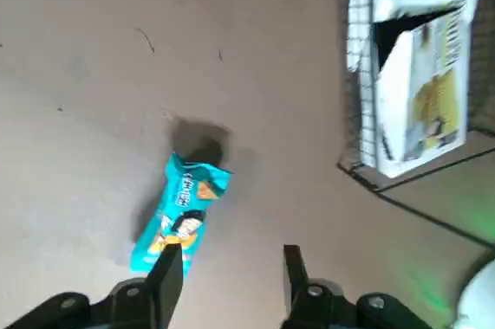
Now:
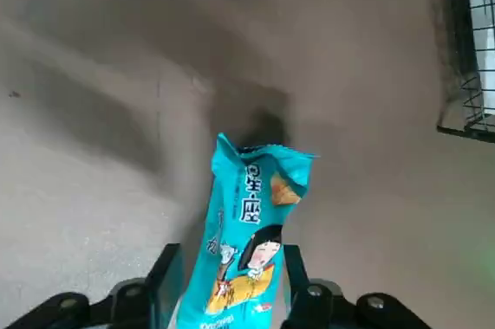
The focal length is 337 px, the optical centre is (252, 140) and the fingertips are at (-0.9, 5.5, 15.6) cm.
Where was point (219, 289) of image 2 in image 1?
[158, 239]
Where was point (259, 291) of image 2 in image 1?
[184, 246]
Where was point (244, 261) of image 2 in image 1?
[174, 227]
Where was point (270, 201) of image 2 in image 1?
[196, 195]
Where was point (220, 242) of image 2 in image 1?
[162, 213]
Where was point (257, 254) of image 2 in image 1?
[184, 225]
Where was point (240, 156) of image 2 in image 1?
[182, 166]
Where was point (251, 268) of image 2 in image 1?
[180, 232]
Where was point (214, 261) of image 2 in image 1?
[157, 223]
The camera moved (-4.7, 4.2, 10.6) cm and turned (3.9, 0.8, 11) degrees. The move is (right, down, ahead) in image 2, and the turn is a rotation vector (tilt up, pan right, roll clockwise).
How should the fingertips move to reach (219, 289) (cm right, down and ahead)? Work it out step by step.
In image 1: (158, 239)
Lens distortion: small
Corrected for the turn = (158, 239) rotated by (-3.9, -0.8, -11) degrees = (174, 282)
Shift in x = 174 − 219 = -45 px
Pixels from centre = 174 − 252 = -78 px
Depth = (focal length × move right − pixels from centre × move ahead) ÷ shift = (337 × (-4.7) − (-78) × 10.6) ÷ (-45) = (-1583.9 − (-826.8)) ÷ (-45) = -757.1 ÷ (-45) = 16.8 cm
Right of the camera = (x − centre x) × depth ÷ focal length = (219 − 252) × 16.8 ÷ 337 = -1.6 cm
Down from the camera = (y − centre y) × depth ÷ focal length = (289 − 140) × 16.8 ÷ 337 = 7.4 cm
From the fingertips = (right, down, depth) − fingertips = (-1.6, 7.4, 16.8) − (-0.9, 5.5, 15.6) = (-0.7, 1.9, 1.2) cm
Would closing now pinch that exact spot? no
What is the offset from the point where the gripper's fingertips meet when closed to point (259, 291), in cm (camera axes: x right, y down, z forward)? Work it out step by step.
In image 1: (184, 246)
Lens distortion: small
Corrected for the turn = (184, 246) rotated by (-3.9, -0.8, -11) degrees = (202, 284)
Shift in x = 202 − 259 = -57 px
Pixels from centre = 202 − 252 = -50 px
Depth = (focal length × move right − pixels from centre × move ahead) ÷ shift = (337 × (-4.7) − (-50) × 10.6) ÷ (-57) = (-1583.9 − (-530)) ÷ (-57) = -1053.9 ÷ (-57) = 18.5 cm
Right of the camera = (x − centre x) × depth ÷ focal length = (259 − 252) × 18.5 ÷ 337 = 0.4 cm
Down from the camera = (y − centre y) × depth ÷ focal length = (291 − 140) × 18.5 ÷ 337 = 8.3 cm
From the fingertips = (right, down, depth) − fingertips = (0.4, 8.3, 18.5) − (-0.9, 5.5, 15.6) = (1.3, 2.8, 2.9) cm
Would closing now pinch that exact spot? no
